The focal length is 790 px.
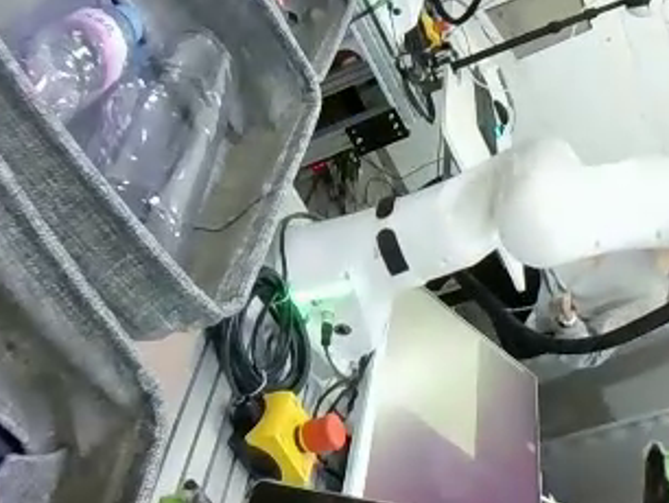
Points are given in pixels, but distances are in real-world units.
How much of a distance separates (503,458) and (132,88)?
811 millimetres

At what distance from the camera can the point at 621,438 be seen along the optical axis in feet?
9.850

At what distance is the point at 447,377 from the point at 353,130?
0.979 metres

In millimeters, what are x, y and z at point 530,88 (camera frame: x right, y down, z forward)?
(854, -724, 3373)

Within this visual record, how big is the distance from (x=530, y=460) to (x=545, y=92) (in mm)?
2512

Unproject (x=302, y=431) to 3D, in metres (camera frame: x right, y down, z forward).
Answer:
(-0.034, 0.184, 0.796)

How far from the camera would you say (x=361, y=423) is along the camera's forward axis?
981 millimetres

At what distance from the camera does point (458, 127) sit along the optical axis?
6.935 feet

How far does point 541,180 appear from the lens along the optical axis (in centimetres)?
84.3

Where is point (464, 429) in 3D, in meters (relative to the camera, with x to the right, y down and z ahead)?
(0.186, 0.256, 1.109)

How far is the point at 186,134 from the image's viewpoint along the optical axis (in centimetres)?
61.1

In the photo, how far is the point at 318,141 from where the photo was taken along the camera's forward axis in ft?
6.662

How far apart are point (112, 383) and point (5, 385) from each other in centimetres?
5.7

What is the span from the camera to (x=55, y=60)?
0.428 m

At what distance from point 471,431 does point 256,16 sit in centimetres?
73.1

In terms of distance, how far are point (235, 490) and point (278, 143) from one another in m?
0.374

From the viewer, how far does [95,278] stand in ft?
1.266

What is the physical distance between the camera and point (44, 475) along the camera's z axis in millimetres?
375
